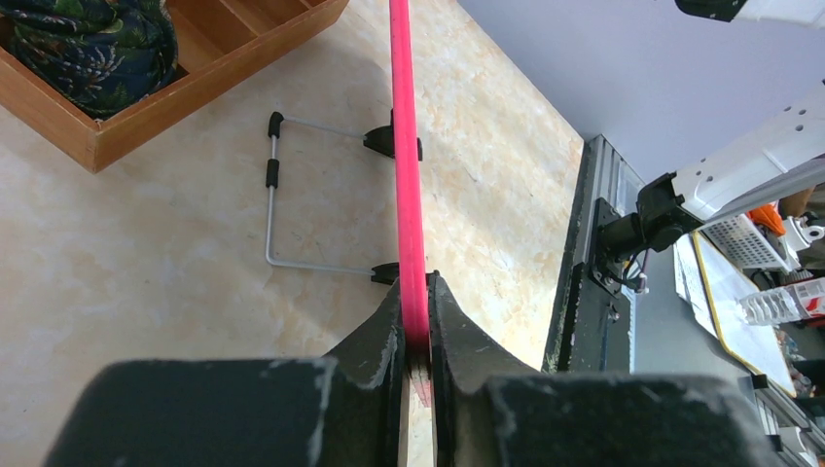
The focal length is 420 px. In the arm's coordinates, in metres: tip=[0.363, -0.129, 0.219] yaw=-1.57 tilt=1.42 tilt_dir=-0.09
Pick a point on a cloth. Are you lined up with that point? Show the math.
Cloth: at (95, 46)
Spot straight below the gripper: (271, 384)
Offset right in the image ≈ -0.162 m
Offset up in the image ≈ 0.177 m
Image right, in the arm's axes = (cos(yaw), sin(yaw)) = (cos(-1.57), sin(-1.57)) = (0.001, -1.000)
Image up, in the arm's axes = (-sin(yaw), cos(yaw)) = (1.000, 0.001)
Move = offset right × image right + offset up × image up = -0.162 × (0.001, -1.000) + 0.177 × (1.000, 0.001) = (0.177, 0.162) m
New position = tip + move = (0.363, -0.129) + (0.177, 0.162) = (0.540, 0.033) m
Distance to move = √(0.177² + 0.162²) = 0.240 m
Lined up (within 0.02 m)? 0.240 ≥ 0.02, so no
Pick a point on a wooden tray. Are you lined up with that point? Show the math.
Wooden tray: at (235, 33)
Spot straight below the gripper: (271, 384)
Offset right in the image ≈ -0.094 m
Offset up in the image ≈ 0.290 m
Image right, in the arm's axes = (cos(yaw), sin(yaw)) = (cos(-1.57), sin(-1.57)) = (0.001, -1.000)
Image up, in the arm's axes = (-sin(yaw), cos(yaw)) = (1.000, 0.001)
Move = offset right × image right + offset up × image up = -0.094 × (0.001, -1.000) + 0.290 × (1.000, 0.001) = (0.290, 0.094) m
New position = tip + move = (0.363, -0.129) + (0.290, 0.094) = (0.653, -0.035) m
Distance to move = √(0.290² + 0.094²) = 0.305 m
Lined up (within 0.02 m)? 0.305 ≥ 0.02, so no
